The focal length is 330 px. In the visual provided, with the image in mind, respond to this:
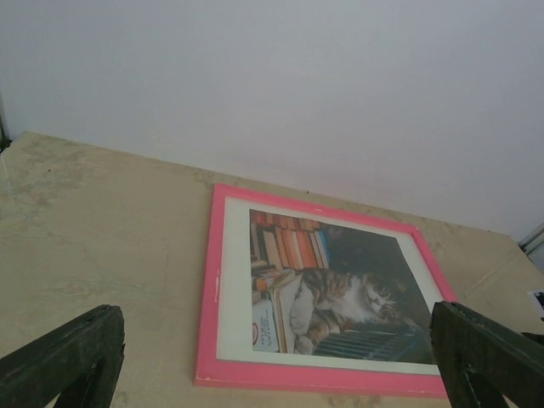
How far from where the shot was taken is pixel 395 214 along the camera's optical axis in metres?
0.745

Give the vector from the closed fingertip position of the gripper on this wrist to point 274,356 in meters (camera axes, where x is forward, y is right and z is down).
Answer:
(0.302, 0.000, 0.148)

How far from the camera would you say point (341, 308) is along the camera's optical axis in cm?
48.6

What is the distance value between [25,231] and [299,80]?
44.3 cm

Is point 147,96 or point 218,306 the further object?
point 147,96

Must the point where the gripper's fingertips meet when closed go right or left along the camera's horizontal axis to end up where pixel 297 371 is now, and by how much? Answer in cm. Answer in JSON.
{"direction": "right", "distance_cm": 2.8}

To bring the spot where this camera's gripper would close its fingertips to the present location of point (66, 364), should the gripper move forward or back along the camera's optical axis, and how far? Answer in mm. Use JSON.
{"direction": "back", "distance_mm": 24}

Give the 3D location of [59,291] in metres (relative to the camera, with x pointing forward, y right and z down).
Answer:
(0.379, -0.246, 0.100)

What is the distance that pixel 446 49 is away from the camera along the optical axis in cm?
51.6

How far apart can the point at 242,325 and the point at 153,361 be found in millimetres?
109

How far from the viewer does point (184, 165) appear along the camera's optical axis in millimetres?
624

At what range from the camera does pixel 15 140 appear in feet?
1.743

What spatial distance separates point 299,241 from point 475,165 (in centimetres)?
42.0

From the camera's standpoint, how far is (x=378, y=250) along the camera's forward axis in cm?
61.8

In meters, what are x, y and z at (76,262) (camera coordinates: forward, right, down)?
(0.412, -0.247, 0.071)

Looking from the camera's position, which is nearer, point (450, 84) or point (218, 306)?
point (218, 306)

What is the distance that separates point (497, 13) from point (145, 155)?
23.97 inches

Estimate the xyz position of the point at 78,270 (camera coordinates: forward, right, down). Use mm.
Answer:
(404, -239, 81)

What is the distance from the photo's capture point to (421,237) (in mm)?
686

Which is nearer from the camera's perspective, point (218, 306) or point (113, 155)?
point (218, 306)

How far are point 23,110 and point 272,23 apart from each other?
0.420 meters

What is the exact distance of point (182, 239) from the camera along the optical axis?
494mm

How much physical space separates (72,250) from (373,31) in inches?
20.43

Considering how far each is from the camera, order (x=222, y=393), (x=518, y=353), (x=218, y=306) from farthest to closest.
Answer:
(x=218, y=306) → (x=222, y=393) → (x=518, y=353)

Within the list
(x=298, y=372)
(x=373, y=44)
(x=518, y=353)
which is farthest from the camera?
(x=373, y=44)

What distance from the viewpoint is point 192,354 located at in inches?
14.85

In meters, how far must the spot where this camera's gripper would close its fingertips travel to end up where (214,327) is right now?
0.331
